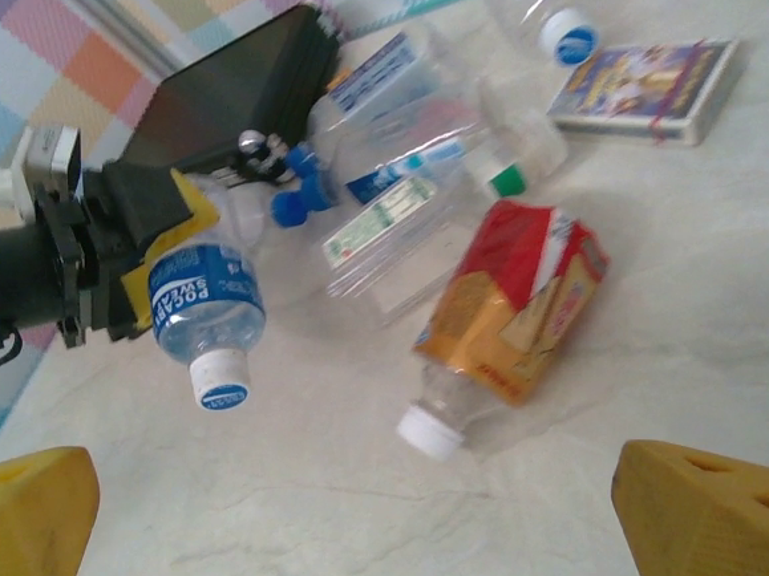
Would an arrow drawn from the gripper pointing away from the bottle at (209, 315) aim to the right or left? right
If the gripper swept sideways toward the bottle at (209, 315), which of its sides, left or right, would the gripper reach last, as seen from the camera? left
